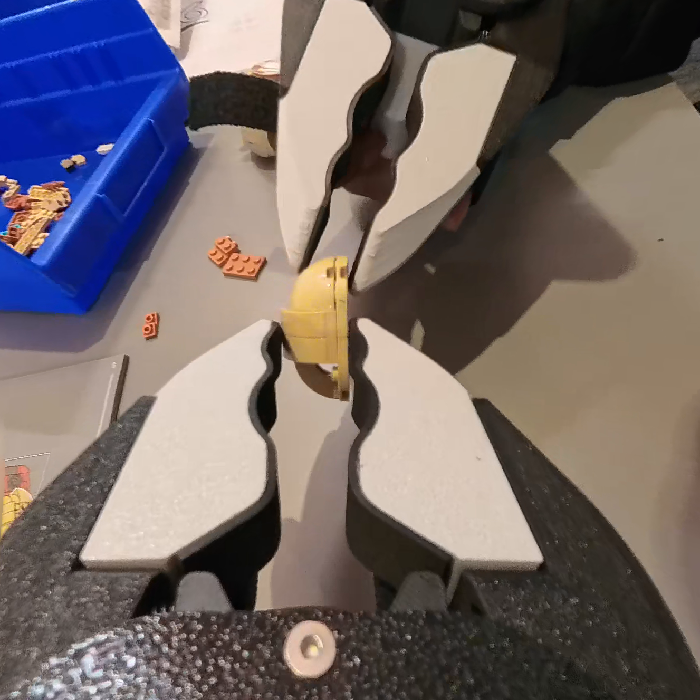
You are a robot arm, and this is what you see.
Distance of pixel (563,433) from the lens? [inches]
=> Close to 6.7 inches.
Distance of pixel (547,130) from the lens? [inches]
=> Close to 10.5 inches.
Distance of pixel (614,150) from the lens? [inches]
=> Close to 9.7 inches.
